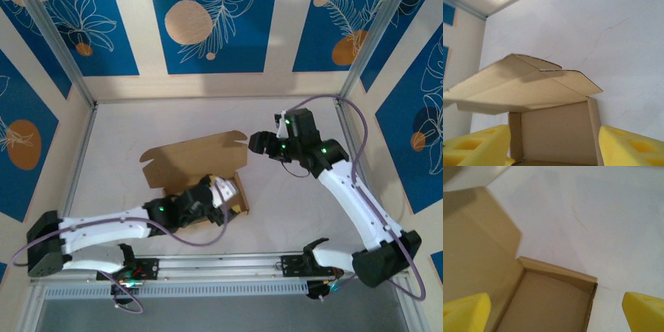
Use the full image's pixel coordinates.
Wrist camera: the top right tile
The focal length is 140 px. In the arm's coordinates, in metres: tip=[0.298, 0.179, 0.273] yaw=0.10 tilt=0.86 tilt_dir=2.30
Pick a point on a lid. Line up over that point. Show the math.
Lid: pixel (526, 86)
Spot straight below the gripper: (619, 117)
Error right in the picture ≈ -0.114 m
Error up in the picture ≈ 0.054 m
Picture right, in the arm's axes = (cos(yaw), sin(yaw)) = (cos(0.10), sin(0.10)) = (0.995, 0.100)
Picture up, in the arm's axes = (-sin(yaw), cos(yaw)) = (-0.100, 0.995)
Move = error right × picture right + error up × picture up = -0.114 × (0.995, 0.100) + 0.054 × (-0.100, 0.995) = (-0.119, 0.042) m
Goal = tip + move = (0.298, 0.179) + (-0.119, 0.042) = (0.179, 0.221) m
Distance to move = √((-0.119)² + 0.042²) = 0.126 m
Lined up before moving (within 0.02 m)? 0.126 ≥ 0.02, so no
